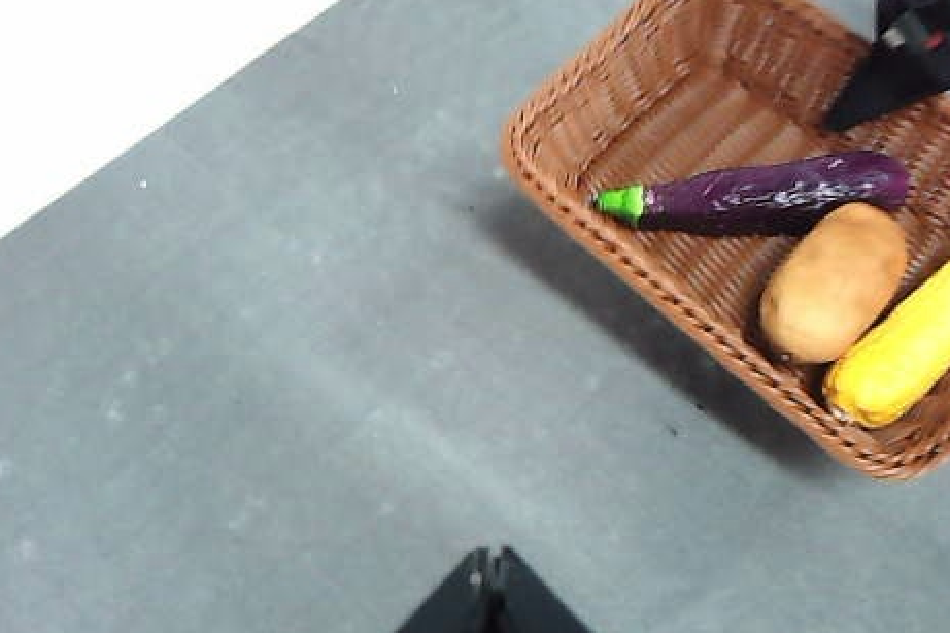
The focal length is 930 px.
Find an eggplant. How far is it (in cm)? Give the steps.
Pixel: (765, 192)
Edge pixels: (747, 167), (756, 235)
Size in the image = √((756 - 747)² + (235 - 167)²) = 69 px
Real size ≈ 4.3 cm
Distance = focal length × real size / size in the image = 930 × 4.3 / 69 = 58.0 cm
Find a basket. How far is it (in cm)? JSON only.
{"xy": [683, 77], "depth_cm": 66.5}
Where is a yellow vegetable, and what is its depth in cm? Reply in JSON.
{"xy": [924, 328], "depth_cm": 51.5}
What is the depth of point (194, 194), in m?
0.766
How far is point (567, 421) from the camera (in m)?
0.595
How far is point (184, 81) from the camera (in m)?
0.805
